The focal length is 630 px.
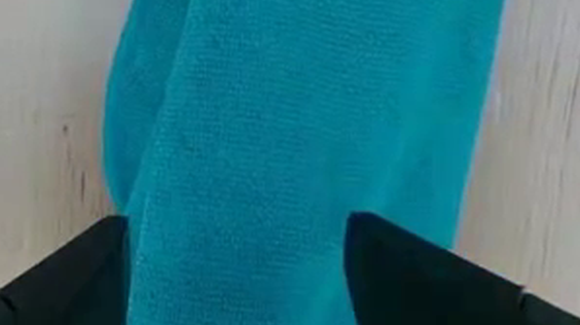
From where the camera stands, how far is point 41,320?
6.4 centimetres

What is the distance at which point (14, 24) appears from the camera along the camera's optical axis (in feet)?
0.477

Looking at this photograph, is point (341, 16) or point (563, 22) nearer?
point (341, 16)

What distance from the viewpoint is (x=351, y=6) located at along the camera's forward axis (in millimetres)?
138

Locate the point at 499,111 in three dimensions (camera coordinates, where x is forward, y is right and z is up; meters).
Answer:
(0.177, 0.054, 0.014)

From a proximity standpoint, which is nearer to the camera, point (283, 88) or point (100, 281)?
point (100, 281)

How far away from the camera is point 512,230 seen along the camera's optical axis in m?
0.181

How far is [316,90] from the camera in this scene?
13.6cm

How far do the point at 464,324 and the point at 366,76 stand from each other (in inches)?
2.94

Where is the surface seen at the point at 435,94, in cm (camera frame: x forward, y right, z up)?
(15.7, 3.4, 1.6)

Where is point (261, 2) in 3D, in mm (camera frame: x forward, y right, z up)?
(131, -6, 33)

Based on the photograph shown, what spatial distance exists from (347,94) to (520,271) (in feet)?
0.257

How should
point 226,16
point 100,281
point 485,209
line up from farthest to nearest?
point 485,209 > point 226,16 > point 100,281

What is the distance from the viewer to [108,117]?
0.489 feet

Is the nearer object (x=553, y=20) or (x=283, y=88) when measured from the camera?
(x=283, y=88)

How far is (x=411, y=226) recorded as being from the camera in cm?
15.8

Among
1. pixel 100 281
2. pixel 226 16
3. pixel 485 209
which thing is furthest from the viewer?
pixel 485 209

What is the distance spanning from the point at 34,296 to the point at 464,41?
0.124 meters

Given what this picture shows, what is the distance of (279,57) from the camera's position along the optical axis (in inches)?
5.23

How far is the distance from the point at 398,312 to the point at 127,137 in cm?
8.2

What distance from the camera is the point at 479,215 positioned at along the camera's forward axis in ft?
0.584

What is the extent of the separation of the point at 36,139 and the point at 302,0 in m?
0.073
